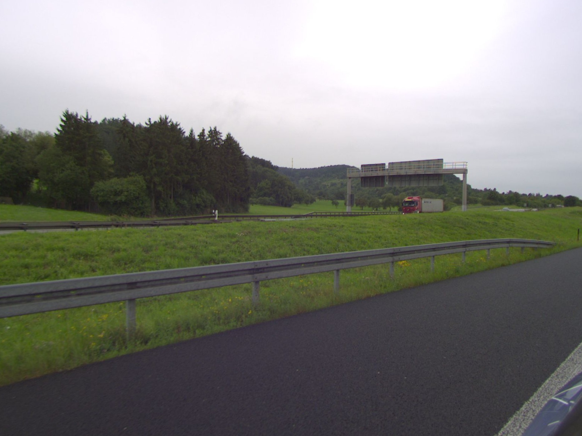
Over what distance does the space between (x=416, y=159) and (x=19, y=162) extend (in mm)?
67489

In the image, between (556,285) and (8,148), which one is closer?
(556,285)

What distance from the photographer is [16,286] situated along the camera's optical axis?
20.6 ft

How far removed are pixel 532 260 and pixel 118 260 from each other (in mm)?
12930

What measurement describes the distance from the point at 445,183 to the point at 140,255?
2292 inches

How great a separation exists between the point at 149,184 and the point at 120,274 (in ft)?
175

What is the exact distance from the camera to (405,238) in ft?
54.4

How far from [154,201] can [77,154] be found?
47.2 feet

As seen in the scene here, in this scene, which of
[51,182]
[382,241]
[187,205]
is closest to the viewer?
[382,241]

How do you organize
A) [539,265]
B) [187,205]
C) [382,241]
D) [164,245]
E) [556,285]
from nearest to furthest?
[556,285] → [164,245] → [539,265] → [382,241] → [187,205]

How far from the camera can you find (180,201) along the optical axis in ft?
221

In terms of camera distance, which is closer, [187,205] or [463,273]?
[463,273]

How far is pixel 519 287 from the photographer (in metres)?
8.16

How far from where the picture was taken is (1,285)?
244 inches

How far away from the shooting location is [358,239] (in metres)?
14.5

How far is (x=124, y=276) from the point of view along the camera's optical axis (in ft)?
24.9

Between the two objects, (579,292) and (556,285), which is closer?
(579,292)

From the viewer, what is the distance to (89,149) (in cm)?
6035

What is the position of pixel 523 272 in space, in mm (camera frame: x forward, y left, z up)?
(10316, -6055, -1375)

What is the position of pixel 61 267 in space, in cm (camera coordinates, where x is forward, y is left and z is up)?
(734, 469, -98)

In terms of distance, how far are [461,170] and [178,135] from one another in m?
47.7

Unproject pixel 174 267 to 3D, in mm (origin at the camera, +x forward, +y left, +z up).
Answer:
(8426, 2690, -1094)

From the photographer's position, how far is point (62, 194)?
56.8 m
